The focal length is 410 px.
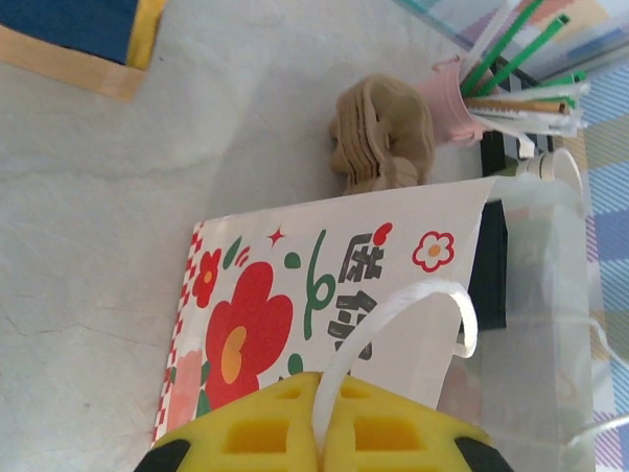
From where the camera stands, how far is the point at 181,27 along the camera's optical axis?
39.2cm

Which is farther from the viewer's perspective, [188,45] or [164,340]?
[188,45]

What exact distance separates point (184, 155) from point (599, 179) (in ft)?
2.484

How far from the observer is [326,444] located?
0.061 meters

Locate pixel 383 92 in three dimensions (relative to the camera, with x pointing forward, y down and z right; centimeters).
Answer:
(43.5, -15.2, 7.4)

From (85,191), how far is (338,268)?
0.772 ft

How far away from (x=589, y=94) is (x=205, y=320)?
86.6 cm

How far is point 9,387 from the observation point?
0.905ft

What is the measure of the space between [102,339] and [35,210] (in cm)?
10.8

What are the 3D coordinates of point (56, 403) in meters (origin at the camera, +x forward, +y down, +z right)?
(0.290, 0.120, -0.184)

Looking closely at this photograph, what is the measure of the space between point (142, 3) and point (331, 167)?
0.243 meters

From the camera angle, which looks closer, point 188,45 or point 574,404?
point 574,404

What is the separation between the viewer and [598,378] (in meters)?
0.718

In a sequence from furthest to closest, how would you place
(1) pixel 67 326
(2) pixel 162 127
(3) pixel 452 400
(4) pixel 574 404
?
(2) pixel 162 127, (1) pixel 67 326, (3) pixel 452 400, (4) pixel 574 404

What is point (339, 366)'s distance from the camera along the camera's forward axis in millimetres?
75

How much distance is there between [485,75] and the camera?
0.515m

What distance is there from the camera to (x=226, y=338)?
242 mm

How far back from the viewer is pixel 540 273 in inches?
9.27

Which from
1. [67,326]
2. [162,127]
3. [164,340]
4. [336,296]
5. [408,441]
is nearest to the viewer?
[408,441]

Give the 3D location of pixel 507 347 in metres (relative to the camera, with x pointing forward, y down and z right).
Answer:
(0.251, 0.069, 0.119)

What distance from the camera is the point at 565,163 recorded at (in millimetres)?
549

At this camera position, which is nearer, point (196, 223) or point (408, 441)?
point (408, 441)

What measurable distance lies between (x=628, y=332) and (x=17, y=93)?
89.5 cm
